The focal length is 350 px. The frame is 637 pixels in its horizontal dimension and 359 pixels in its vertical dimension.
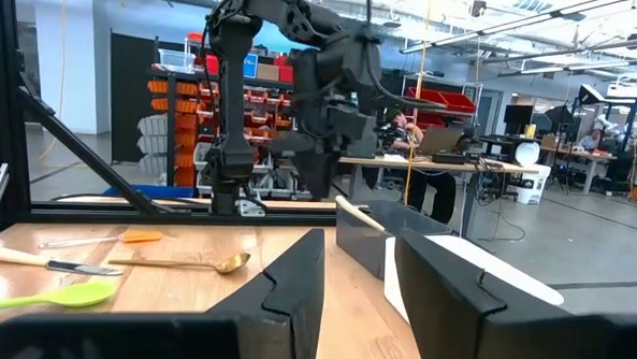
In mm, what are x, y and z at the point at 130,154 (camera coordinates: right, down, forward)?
(-2183, -292, 4072)

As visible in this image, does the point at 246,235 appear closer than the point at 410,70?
Yes

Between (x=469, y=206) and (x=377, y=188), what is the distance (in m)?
0.931

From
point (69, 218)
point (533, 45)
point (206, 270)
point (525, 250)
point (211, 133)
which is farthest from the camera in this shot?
point (533, 45)

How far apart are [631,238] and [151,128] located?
492.3 centimetres

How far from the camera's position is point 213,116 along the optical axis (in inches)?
96.16

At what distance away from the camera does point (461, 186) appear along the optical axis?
3.304 meters

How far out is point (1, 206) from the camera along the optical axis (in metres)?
0.611

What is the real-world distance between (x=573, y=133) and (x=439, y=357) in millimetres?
6630

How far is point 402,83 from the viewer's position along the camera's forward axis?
5.132 metres

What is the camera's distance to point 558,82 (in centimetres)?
548.1

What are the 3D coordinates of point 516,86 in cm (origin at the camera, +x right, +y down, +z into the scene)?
(315.6, -148.4, 547.6)

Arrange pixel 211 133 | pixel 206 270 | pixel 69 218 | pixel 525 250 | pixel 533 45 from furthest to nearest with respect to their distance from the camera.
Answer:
pixel 533 45 > pixel 525 250 > pixel 211 133 > pixel 69 218 > pixel 206 270

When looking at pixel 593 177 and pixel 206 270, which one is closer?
pixel 206 270

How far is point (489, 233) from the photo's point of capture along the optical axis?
11.243 ft

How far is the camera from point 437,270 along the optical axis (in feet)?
0.246

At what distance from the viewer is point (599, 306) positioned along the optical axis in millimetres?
2195

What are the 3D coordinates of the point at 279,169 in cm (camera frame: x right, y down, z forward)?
(-27.2, -7.1, 246.4)

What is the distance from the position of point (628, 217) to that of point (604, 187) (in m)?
0.959

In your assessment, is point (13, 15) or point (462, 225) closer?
point (13, 15)

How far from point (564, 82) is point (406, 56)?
2643mm

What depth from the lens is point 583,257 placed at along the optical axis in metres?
3.050

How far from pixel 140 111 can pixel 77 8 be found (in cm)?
180.7
